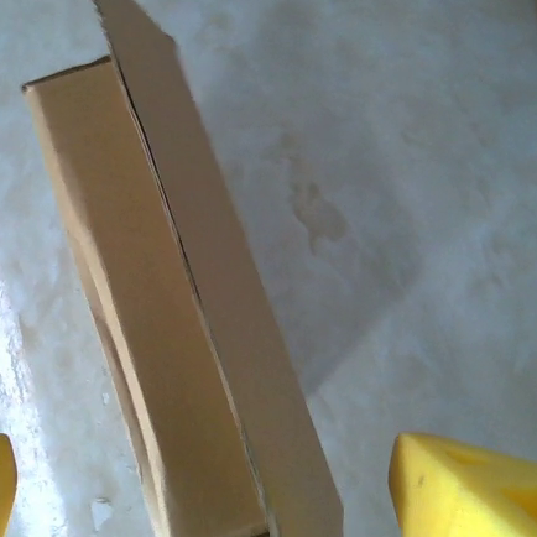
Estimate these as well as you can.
Prompt: Moving forward 0.012 m along where it's aimed, does the hand stay short of the brown cardboard box at pixel 234,473?
1. Yes
2. No
Response: 1

